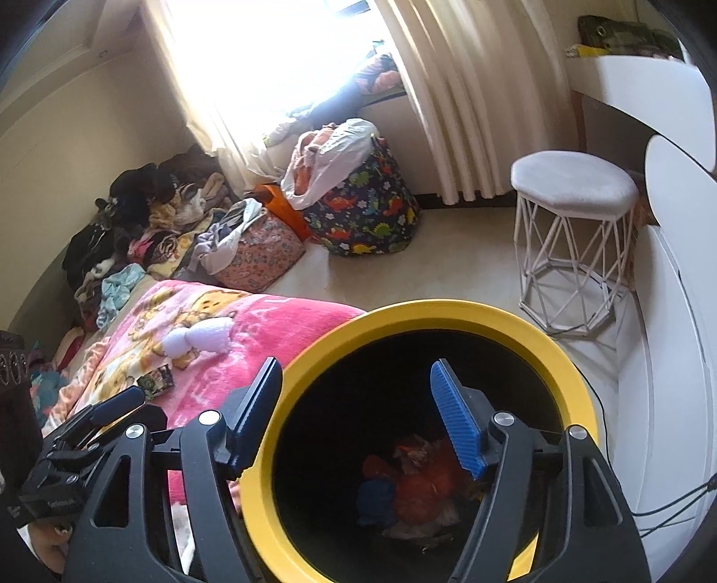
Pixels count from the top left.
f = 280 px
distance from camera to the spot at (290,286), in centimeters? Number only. 144.0
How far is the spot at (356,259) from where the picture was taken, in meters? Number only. 1.367
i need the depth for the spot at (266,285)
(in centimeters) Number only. 150.5
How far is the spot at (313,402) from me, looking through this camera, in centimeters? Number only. 25.1
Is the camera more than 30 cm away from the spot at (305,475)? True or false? false
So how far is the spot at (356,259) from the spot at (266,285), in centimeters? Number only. 54.0
